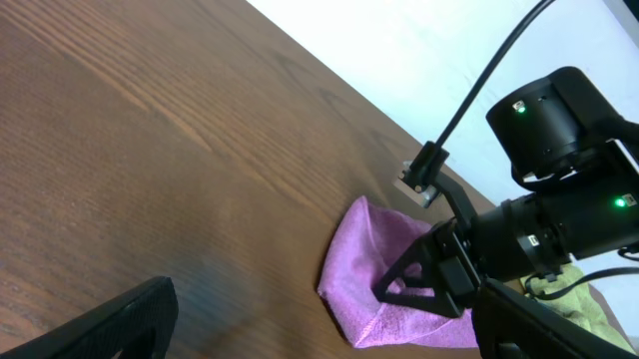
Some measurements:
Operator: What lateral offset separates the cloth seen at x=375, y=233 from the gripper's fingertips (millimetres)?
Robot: right 61
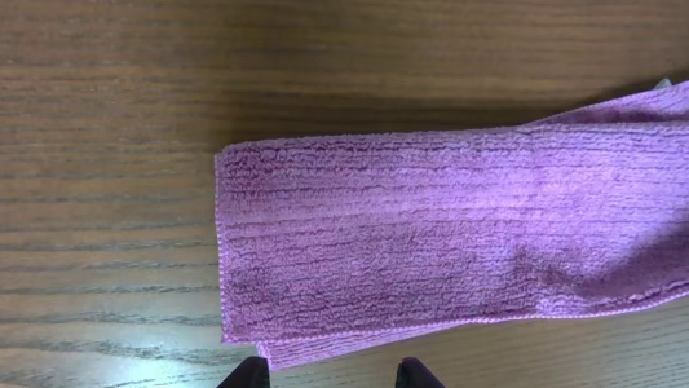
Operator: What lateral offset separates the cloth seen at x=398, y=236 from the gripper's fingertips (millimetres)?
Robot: right 34
